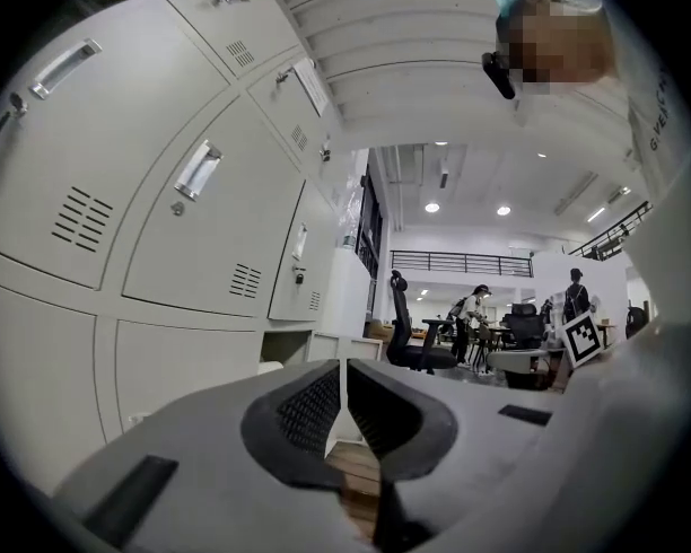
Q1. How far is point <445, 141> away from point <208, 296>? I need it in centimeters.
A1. 200.4cm

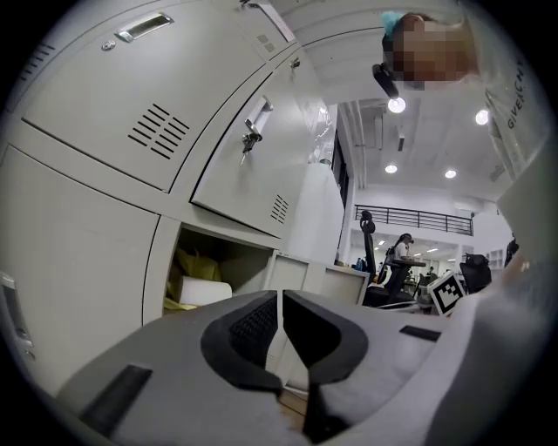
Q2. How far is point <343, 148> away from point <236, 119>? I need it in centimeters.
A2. 521.0cm

